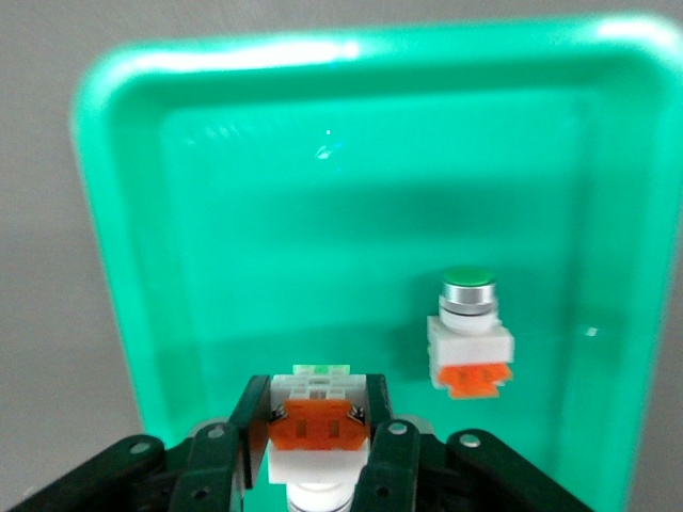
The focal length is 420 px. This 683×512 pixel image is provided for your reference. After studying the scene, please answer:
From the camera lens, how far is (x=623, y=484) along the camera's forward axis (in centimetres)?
22.8

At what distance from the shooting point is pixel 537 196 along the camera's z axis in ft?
0.69

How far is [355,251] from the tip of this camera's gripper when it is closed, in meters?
0.09

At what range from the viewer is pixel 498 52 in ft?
0.55

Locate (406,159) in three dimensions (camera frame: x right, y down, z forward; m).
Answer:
(0.030, -0.050, 0.205)

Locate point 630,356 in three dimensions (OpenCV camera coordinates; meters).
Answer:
(0.142, 0.048, 0.204)

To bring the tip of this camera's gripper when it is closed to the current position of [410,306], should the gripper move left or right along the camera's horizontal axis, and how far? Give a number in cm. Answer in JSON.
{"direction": "right", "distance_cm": 4.7}

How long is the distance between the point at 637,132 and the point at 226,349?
0.23 meters

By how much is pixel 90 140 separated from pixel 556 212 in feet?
0.73

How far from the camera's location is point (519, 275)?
8.76 inches

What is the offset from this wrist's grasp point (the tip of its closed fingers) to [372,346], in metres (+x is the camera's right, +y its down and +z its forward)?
(0.026, -0.013, 0.072)

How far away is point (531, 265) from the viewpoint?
0.22 meters

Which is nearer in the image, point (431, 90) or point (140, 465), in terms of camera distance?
point (140, 465)

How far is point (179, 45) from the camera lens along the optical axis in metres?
0.17

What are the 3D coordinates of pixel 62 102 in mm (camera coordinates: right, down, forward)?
(-137, -76, 198)

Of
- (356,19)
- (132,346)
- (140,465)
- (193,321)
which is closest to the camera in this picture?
(140,465)

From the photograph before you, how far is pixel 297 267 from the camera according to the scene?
0.728 ft

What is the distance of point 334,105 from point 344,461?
154 mm

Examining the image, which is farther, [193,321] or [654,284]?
[193,321]

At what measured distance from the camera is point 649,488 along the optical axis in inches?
10.47

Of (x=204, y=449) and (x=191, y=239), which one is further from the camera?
(x=191, y=239)

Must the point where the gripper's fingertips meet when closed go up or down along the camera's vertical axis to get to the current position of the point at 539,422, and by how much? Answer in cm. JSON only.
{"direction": "down", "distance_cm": 3.7}

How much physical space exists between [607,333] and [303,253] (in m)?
0.16

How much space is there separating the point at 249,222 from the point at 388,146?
8.1 centimetres

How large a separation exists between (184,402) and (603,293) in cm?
23.2

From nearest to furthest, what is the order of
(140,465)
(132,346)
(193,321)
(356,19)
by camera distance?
(140,465), (356,19), (132,346), (193,321)

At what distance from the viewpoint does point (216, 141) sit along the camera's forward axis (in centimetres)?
20.3
